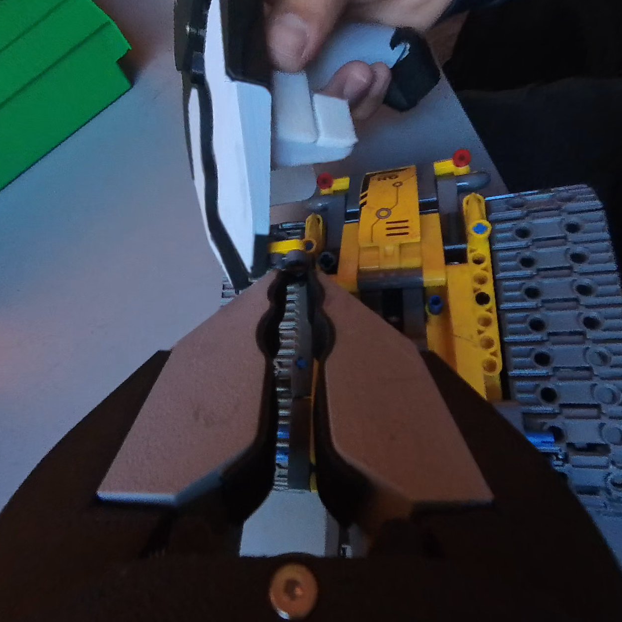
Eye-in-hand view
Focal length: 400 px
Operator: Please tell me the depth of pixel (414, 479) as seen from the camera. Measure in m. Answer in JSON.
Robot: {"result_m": 0.07}
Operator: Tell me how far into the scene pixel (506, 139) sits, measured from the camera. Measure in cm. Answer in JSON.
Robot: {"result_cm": 32}
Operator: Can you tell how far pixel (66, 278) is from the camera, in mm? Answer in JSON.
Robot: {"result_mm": 285}
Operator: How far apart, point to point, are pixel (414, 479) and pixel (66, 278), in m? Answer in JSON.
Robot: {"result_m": 0.30}
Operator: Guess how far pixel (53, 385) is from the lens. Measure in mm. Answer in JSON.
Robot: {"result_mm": 251}
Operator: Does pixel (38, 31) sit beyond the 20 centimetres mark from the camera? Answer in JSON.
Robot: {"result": true}
